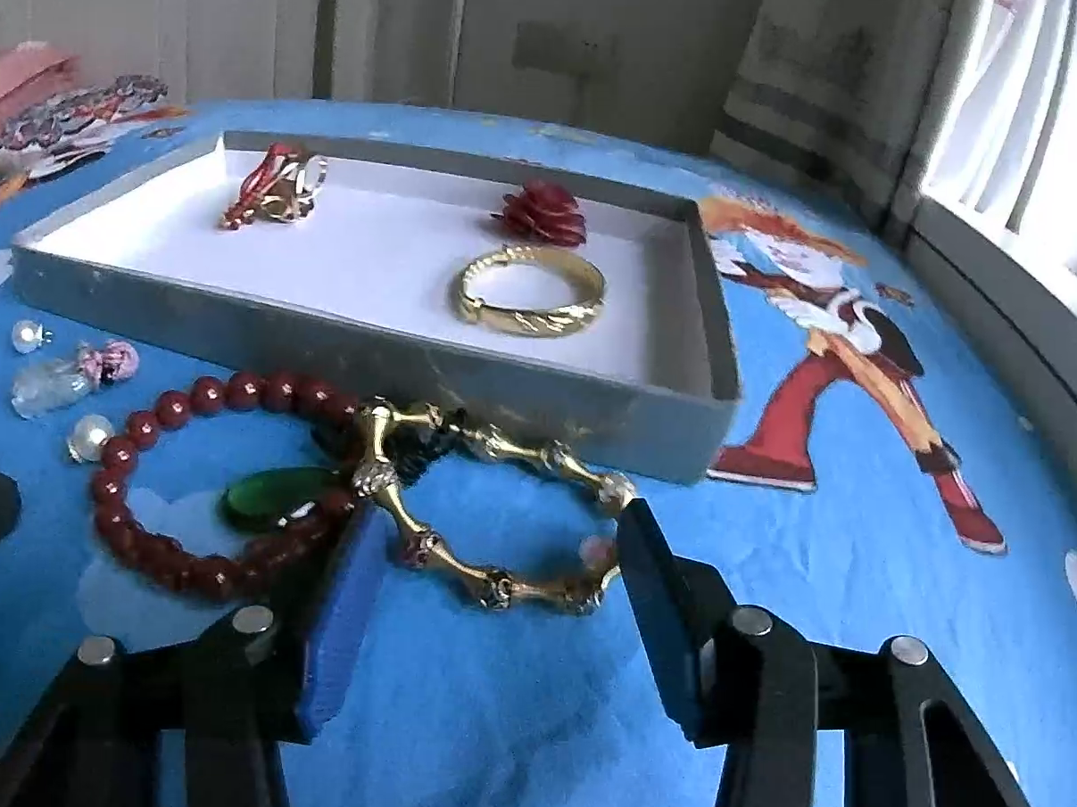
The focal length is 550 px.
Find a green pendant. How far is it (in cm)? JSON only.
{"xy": [265, 495], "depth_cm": 13.1}
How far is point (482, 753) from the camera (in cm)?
9.2
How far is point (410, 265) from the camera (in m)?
0.236
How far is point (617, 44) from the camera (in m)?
0.832
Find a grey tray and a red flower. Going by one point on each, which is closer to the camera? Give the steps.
Grey tray: at (354, 331), depth ≈ 14.6 cm
Red flower: at (542, 209), depth ≈ 25.3 cm
Compare the depths: 14.6 < 25.3
Closer to the camera: grey tray
